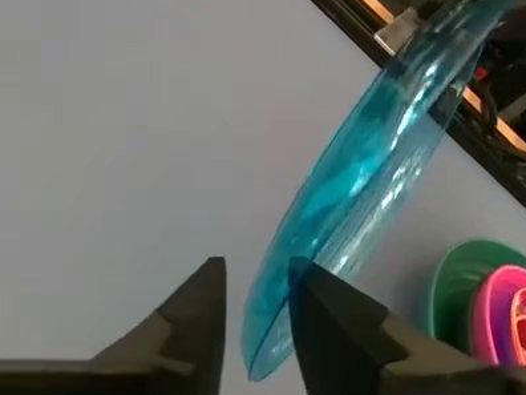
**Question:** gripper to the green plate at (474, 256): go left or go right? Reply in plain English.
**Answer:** From what I can see, right.

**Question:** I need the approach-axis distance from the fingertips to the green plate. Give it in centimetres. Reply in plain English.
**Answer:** Approximately 19.6 cm.

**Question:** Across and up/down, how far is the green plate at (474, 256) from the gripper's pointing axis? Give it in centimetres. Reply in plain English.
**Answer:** Go 18.7 cm right and 9.6 cm down.

